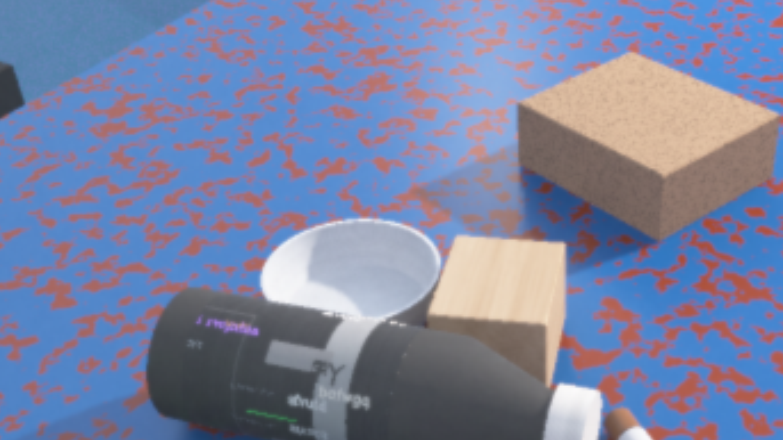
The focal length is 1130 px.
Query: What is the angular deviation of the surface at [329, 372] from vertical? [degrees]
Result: Approximately 52 deg.
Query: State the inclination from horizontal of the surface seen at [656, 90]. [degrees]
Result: Approximately 0 deg.
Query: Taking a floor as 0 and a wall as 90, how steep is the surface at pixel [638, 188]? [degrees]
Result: Approximately 90 deg.
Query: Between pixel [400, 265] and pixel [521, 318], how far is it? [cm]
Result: Approximately 9.9 centimeters.
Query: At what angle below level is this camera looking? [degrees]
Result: Approximately 33 deg.
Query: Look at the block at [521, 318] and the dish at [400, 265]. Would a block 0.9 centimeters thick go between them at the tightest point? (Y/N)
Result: N.
